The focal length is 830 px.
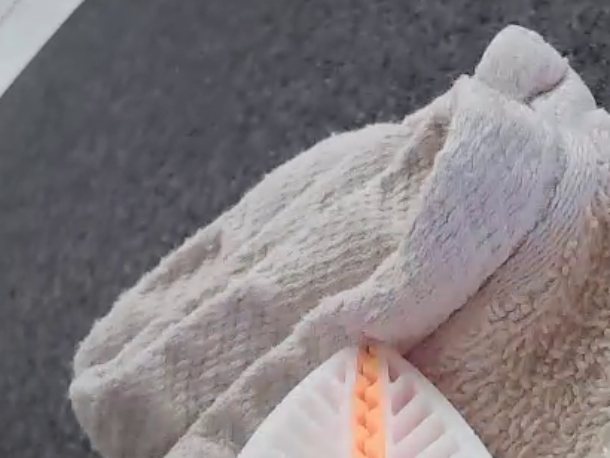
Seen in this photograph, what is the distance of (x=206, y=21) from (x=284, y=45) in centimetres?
5.8

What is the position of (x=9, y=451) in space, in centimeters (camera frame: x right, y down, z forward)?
(-8.7, 6.4, 21.6)

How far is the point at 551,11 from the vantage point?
0.173m

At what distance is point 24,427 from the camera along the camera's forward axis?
0.712 ft

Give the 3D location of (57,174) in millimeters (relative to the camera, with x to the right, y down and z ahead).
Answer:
(-93, -20, 294)

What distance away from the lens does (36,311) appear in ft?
0.813

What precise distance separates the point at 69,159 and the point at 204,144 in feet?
0.282

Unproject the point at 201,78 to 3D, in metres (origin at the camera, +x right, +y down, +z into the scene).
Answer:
(-0.033, -0.048, 0.258)

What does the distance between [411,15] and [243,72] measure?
0.196 feet

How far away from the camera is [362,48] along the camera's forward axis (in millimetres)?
210

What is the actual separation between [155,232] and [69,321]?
0.127 ft

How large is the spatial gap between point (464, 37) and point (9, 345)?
0.169 metres

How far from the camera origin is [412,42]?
0.649ft

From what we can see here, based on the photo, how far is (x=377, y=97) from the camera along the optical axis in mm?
194

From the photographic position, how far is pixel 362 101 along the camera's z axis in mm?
197

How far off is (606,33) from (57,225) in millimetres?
191

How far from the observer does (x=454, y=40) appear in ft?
0.616

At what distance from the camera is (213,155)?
0.226 metres
